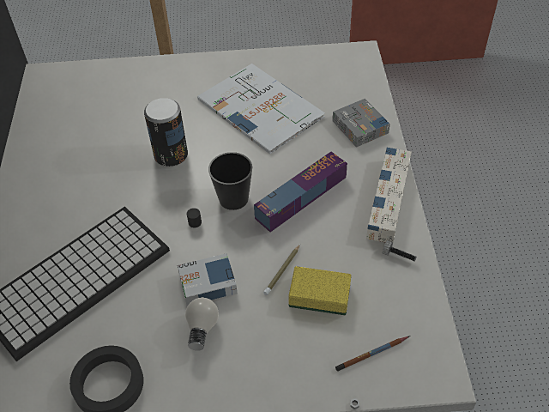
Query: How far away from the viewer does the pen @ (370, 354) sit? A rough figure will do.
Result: 1.1 meters
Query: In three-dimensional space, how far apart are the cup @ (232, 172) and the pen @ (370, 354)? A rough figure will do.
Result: 0.4 meters
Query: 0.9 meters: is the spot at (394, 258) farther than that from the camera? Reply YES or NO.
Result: YES
